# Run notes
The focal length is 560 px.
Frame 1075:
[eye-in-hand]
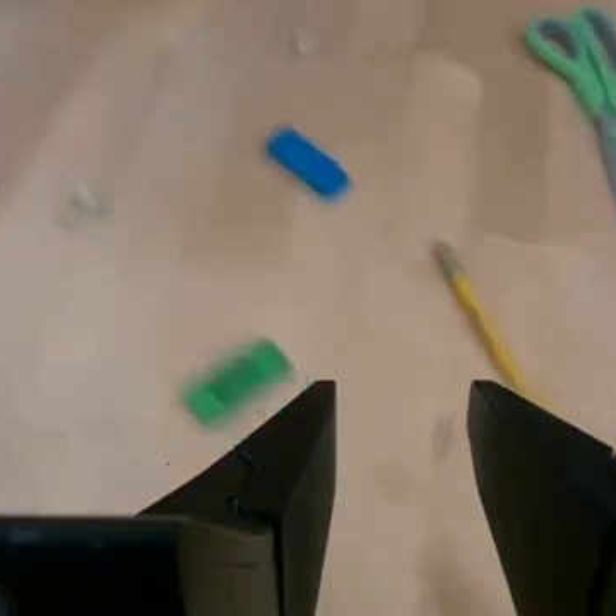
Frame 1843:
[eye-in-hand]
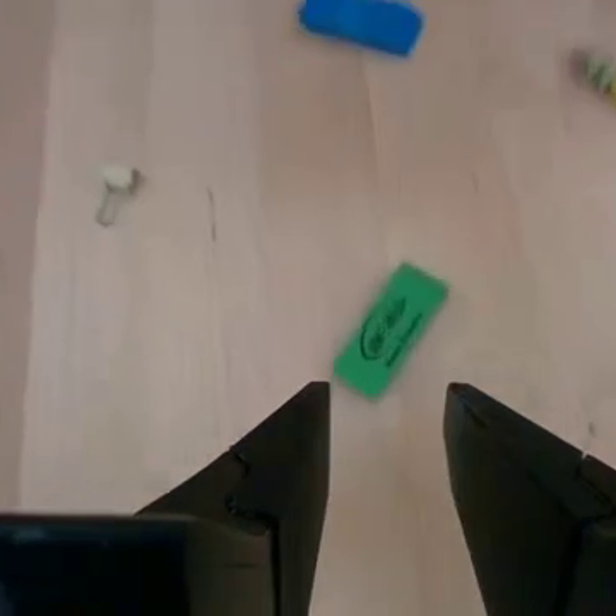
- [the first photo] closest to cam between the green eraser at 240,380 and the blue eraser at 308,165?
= green eraser
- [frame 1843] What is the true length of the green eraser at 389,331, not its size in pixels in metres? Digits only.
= 0.049
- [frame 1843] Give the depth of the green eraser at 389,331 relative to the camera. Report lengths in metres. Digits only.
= 0.194
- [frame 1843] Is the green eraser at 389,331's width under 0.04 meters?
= Yes
